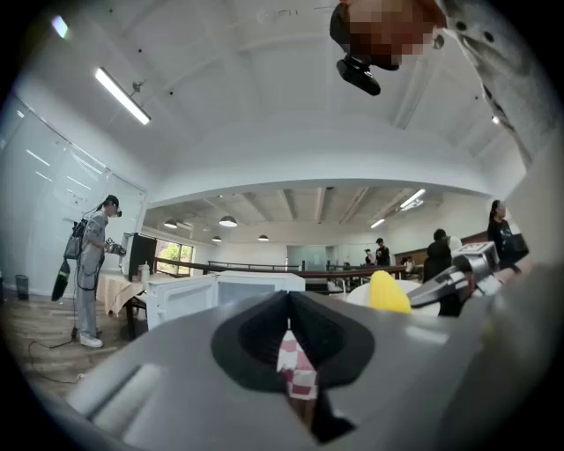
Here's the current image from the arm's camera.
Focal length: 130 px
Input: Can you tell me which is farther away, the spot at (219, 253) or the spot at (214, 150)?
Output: the spot at (219, 253)
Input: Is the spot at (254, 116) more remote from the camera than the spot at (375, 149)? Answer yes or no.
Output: yes
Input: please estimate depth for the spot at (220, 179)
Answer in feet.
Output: 6.3ft
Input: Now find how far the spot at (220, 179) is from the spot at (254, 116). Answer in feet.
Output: 4.5ft
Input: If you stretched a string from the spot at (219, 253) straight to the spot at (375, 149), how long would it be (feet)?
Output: 18.4ft
